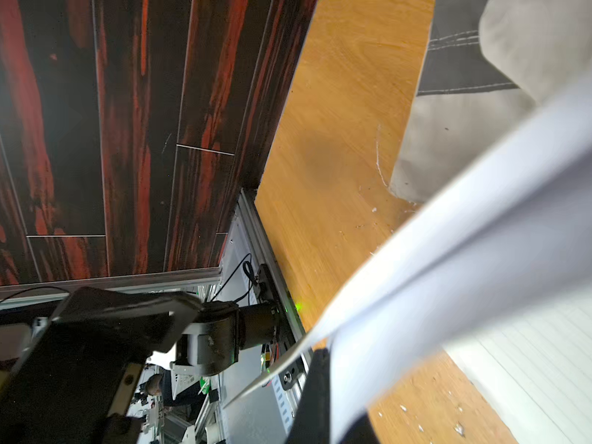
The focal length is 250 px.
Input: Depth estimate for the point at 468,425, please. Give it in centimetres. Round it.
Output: Close to 18 centimetres.
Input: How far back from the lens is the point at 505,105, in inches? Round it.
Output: Around 6 inches.
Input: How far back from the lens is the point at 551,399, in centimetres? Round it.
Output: Looks like 13 centimetres.
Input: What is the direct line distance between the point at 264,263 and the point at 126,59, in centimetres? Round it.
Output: About 37 centimetres, straight-line.
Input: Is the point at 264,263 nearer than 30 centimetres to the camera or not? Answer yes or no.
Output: No.
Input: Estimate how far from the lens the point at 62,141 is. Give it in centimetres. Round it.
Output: Around 45 centimetres.
